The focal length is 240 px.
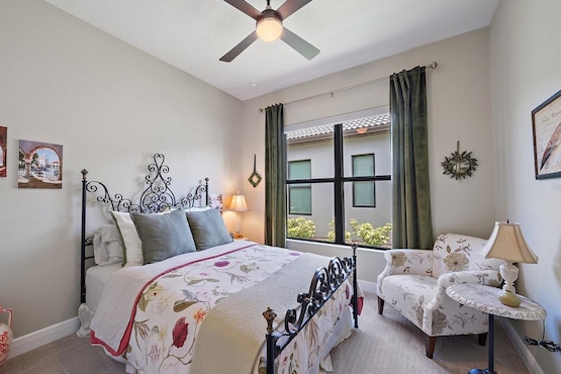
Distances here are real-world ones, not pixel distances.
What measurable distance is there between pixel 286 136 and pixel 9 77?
3.17 meters

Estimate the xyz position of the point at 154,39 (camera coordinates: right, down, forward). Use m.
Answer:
(-1.43, -1.65, 2.58)

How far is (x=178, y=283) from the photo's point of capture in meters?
1.59

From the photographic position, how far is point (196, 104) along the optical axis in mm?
3462

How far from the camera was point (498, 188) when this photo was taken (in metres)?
2.53

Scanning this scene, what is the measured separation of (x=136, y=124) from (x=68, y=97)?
0.66 m

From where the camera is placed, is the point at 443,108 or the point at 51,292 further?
the point at 443,108

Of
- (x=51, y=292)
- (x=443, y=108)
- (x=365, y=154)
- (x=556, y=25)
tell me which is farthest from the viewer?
(x=365, y=154)

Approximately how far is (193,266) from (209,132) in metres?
2.35

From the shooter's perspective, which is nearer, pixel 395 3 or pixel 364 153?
pixel 395 3

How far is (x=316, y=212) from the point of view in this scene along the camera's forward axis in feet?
13.0

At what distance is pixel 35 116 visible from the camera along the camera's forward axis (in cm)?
194

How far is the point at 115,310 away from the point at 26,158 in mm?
1506

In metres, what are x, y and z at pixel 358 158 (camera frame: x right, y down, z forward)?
(1.12, -0.43, 3.59)

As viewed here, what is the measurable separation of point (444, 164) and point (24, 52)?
13.8 ft

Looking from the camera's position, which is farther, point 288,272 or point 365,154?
point 365,154

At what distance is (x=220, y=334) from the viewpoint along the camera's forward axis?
3.82 feet

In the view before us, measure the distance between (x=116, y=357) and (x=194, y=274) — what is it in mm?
755

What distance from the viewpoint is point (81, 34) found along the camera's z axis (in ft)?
7.34

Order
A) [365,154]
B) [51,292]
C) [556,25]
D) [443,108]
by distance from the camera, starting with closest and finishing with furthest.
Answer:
[556,25], [51,292], [443,108], [365,154]

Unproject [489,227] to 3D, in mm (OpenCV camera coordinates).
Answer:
(2155, 424, 2623)

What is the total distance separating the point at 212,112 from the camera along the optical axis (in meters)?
3.74

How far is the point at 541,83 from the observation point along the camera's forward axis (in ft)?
5.55
